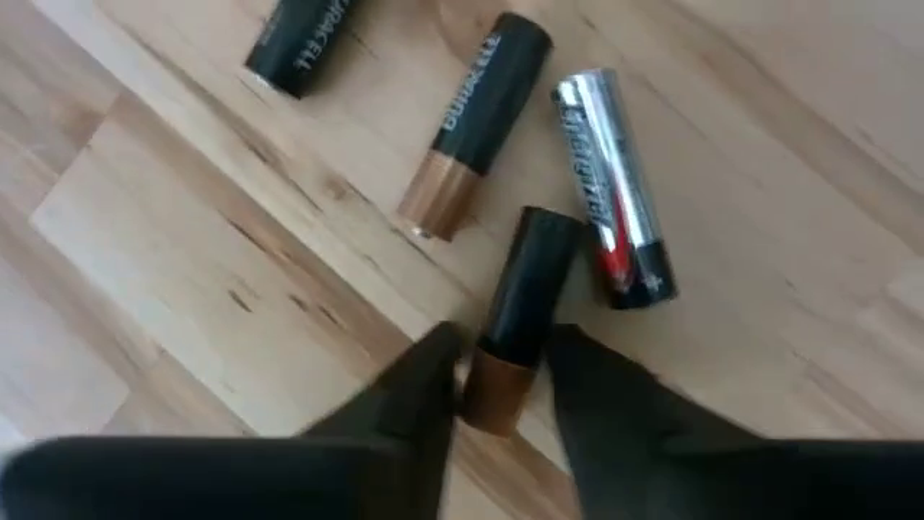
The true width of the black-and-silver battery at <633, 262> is 1.1 cm.
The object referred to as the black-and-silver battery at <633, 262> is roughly 4.1 cm long.
